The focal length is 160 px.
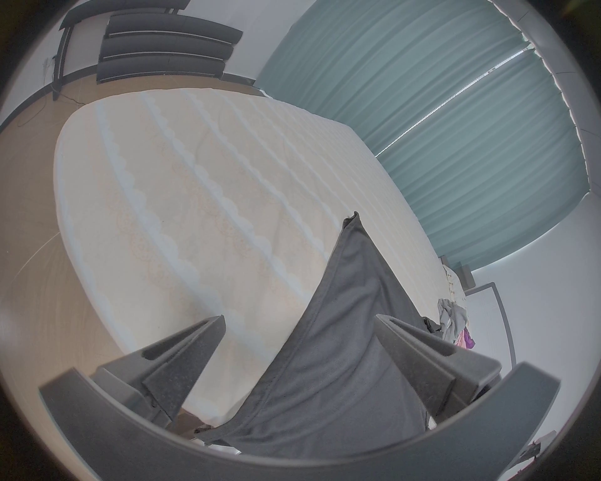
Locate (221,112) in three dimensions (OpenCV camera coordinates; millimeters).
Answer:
(-142, -232, 228)

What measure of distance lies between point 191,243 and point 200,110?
0.24 meters

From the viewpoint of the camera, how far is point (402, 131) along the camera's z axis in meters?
1.11

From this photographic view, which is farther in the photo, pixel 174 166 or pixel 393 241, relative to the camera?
pixel 393 241

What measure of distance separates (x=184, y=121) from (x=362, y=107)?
5.333ft

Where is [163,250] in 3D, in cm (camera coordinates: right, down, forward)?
(-11.8, 0.8, 11.4)

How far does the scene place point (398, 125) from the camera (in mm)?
1103

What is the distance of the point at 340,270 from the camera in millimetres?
239

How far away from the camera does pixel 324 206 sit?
290 millimetres

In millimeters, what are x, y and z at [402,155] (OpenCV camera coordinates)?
(936, -781, 1224)

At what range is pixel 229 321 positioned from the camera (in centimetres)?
12.7

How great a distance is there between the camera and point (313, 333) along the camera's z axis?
16.8cm

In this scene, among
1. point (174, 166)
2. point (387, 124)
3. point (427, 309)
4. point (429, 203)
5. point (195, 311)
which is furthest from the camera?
point (429, 203)

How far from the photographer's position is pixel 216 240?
5.83 inches

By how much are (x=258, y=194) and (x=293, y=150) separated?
0.18 meters

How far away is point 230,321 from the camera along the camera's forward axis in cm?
12.7

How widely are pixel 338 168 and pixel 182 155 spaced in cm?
37.8

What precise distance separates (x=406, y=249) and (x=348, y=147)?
1.672ft

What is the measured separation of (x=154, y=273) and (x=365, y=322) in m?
0.27

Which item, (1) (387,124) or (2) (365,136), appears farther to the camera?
(2) (365,136)

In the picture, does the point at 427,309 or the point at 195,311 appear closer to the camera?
the point at 195,311

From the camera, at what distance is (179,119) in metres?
0.17

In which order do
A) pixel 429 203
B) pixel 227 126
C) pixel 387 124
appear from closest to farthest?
pixel 227 126, pixel 387 124, pixel 429 203
